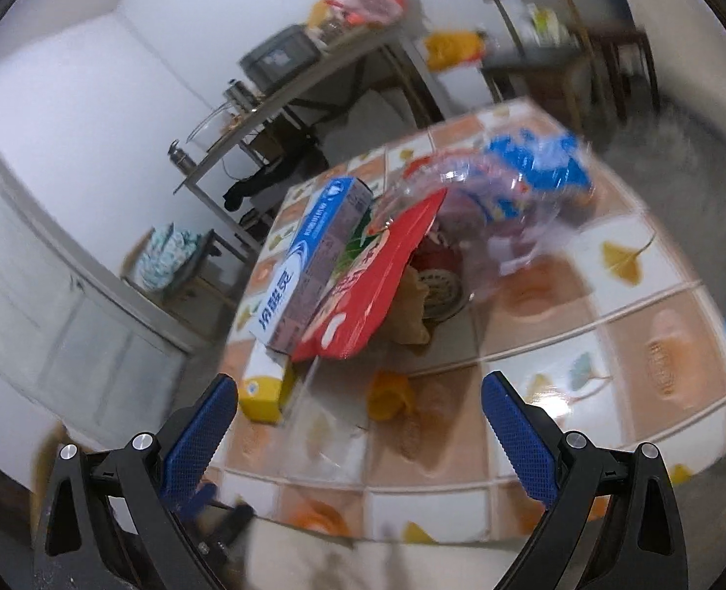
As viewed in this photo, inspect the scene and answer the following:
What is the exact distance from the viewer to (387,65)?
1422 mm

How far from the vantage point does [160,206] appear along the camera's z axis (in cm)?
151.4

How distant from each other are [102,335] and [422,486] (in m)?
1.920

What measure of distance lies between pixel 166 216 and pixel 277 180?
0.845 metres

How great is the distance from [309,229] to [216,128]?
1205 millimetres

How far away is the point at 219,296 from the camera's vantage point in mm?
1440

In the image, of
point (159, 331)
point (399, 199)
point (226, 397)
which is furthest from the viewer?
point (159, 331)

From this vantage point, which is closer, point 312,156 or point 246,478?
point 246,478

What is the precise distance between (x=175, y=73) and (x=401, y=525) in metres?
3.001

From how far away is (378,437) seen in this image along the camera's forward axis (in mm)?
238

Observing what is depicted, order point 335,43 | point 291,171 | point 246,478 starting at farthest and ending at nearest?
point 291,171 > point 335,43 > point 246,478

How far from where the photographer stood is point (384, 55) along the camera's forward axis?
1.336 m

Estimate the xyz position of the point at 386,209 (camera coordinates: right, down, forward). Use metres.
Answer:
(0.019, -0.068, 0.236)

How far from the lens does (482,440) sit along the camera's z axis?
0.189 m

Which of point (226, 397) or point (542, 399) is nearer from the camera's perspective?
point (226, 397)

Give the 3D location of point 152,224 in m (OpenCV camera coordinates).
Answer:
(-1.250, -0.421, 1.455)

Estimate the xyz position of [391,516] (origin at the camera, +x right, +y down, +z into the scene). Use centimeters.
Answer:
(2.2, 17.1, 18.8)

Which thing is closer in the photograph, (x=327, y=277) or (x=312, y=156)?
(x=327, y=277)

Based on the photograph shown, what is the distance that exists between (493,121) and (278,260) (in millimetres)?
474

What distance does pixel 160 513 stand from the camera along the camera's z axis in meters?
0.040

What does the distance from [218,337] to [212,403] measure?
1.752m

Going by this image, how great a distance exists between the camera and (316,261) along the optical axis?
312 millimetres

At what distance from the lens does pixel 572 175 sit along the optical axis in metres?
0.213
